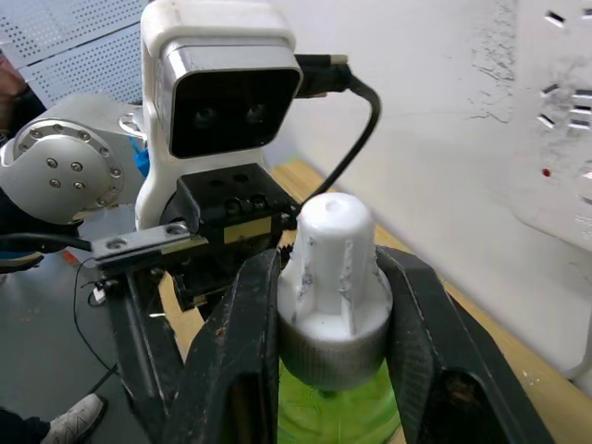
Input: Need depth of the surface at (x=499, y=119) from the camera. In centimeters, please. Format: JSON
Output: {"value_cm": 23.2}
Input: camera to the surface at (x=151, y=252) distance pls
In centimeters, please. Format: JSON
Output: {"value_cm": 11.8}
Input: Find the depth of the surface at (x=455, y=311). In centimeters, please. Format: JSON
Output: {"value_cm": 6.9}
